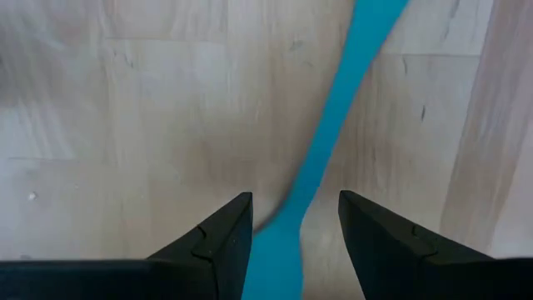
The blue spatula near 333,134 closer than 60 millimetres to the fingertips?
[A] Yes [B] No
A
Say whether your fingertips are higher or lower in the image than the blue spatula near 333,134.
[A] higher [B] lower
B
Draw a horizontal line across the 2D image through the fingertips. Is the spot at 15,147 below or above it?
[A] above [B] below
A
